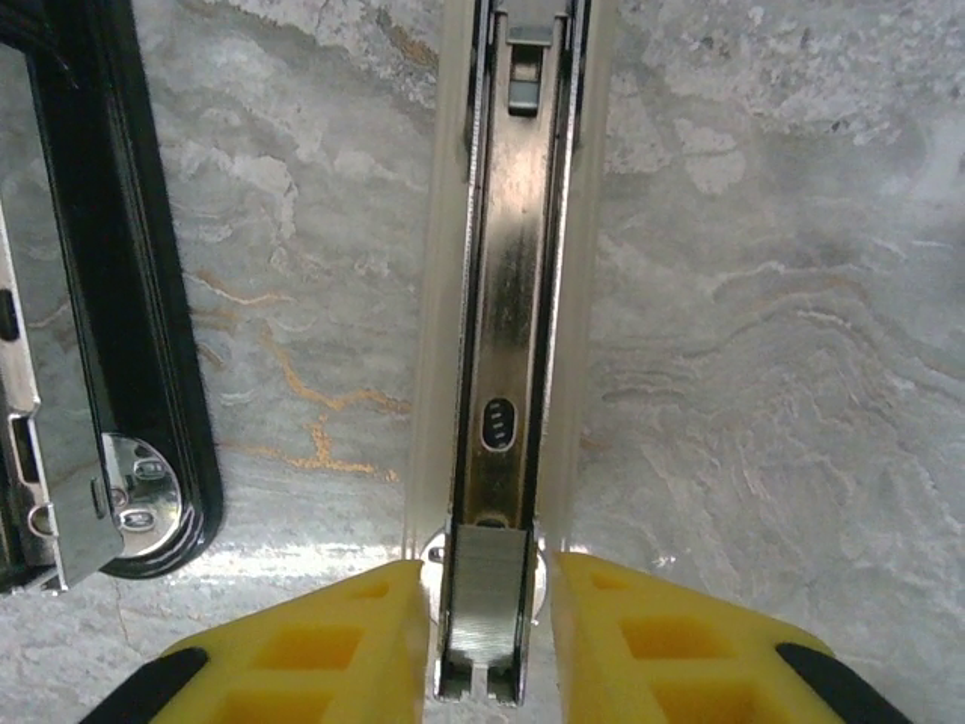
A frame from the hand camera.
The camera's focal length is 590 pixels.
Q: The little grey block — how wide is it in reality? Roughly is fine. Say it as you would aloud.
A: Twelve millimetres.
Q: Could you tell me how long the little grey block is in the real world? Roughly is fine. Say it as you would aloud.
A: Twenty-six millimetres.
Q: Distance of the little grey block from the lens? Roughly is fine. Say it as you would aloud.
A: One hundred two millimetres.
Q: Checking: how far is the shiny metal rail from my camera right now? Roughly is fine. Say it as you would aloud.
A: Ninety-seven millimetres.
